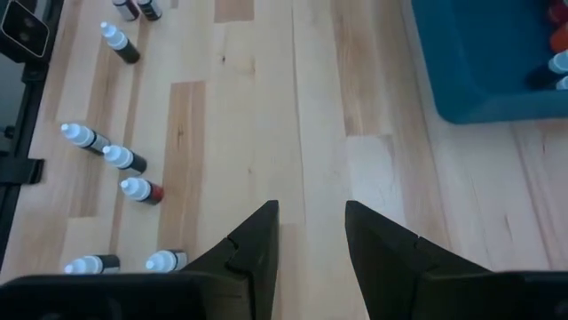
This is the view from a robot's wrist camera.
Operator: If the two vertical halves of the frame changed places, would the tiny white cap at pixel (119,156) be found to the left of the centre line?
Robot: No.
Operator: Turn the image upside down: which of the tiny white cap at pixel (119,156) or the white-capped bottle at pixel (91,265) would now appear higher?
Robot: The white-capped bottle.
